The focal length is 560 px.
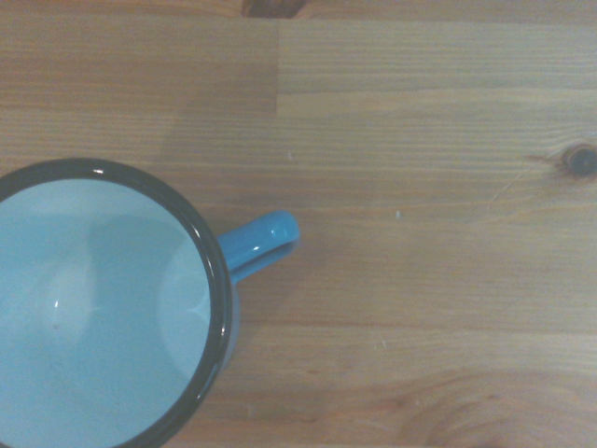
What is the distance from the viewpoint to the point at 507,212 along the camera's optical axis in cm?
24.0

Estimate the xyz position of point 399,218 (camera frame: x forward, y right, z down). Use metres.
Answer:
(0.240, 0.044, -0.005)

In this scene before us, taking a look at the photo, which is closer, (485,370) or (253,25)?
(485,370)

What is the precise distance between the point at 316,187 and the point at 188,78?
0.074 m

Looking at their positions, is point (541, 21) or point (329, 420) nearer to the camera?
point (329, 420)

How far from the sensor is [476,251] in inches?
9.37

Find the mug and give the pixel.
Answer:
(104, 309)

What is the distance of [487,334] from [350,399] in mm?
62

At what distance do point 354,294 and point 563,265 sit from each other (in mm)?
88

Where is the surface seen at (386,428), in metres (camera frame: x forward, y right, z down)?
(0.229, 0.037, 0.080)

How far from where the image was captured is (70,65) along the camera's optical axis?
0.819ft

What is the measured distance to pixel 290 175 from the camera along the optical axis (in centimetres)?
24.3

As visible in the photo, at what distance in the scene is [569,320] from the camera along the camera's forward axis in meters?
0.234

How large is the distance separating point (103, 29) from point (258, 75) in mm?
72

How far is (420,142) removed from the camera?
24.4 cm

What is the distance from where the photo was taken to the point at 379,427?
0.229m

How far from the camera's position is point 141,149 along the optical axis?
0.802ft
